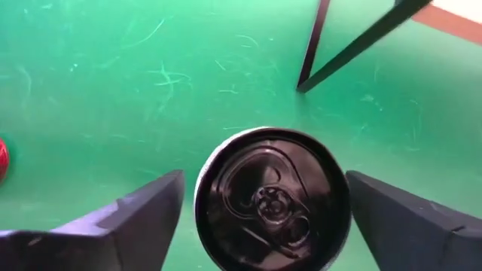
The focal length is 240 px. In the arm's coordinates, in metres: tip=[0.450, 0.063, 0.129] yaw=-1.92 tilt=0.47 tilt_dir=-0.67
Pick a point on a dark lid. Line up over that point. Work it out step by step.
Dark lid: pixel (271, 199)
Spot straight below the gripper: (265, 180)
Gap right in the picture: about -0.002 m
Gap up in the picture: about -0.007 m
Picture right, in the arm's axes = (cos(yaw), sin(yaw)) = (cos(-1.92), sin(-1.92)) = (-0.342, -0.940)
Picture up, in the arm's axes = (-sin(yaw), cos(yaw)) = (0.940, -0.342)
Move = gap right * picture right + gap up * picture up = -0.002 * (-0.342, -0.940) + (-0.007) * (0.940, -0.342) = (-0.006, 0.004) m
New position = tip + move = (0.450, 0.063) + (-0.006, 0.004) = (0.444, 0.067) m
Distance to move = sqrt((-0.006)^2 + 0.004^2) = 0.007 m
Already lined up (within 0.02 m)? 0.007 < 0.02, so yes
